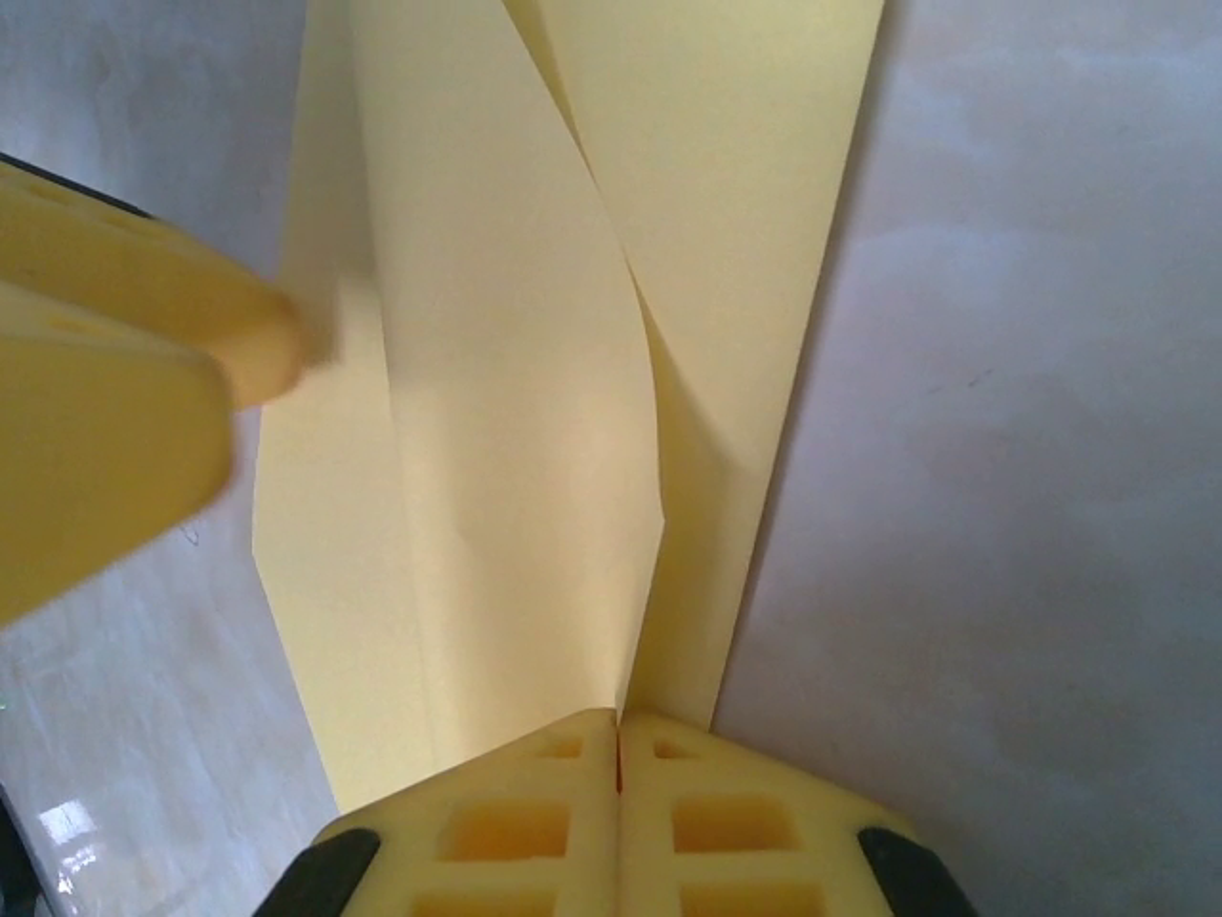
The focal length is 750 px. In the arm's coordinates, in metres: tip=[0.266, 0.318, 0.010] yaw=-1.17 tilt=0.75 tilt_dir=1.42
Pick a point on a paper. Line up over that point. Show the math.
Paper: at (497, 383)
Where the gripper would land: (626, 744)
Gap right in the picture ≈ -0.016 m
Gap up in the picture ≈ 0.046 m
Picture right, in the arm's axes = (cos(yaw), sin(yaw)) = (cos(-1.17), sin(-1.17)) = (0.390, -0.921)
Picture up, in the arm's axes = (-sin(yaw), cos(yaw)) = (0.921, 0.390)
Move = gap right × picture right + gap up × picture up = -0.016 × (0.390, -0.921) + 0.046 × (0.921, 0.390) = (0.036, 0.033) m
Goal = tip + move = (0.266, 0.318) + (0.036, 0.033) = (0.302, 0.351) m
Distance to move = √(0.036² + 0.033²) = 0.049 m
Lined up before the move (within 0.02 m)? 0.049 ≥ 0.02, so no
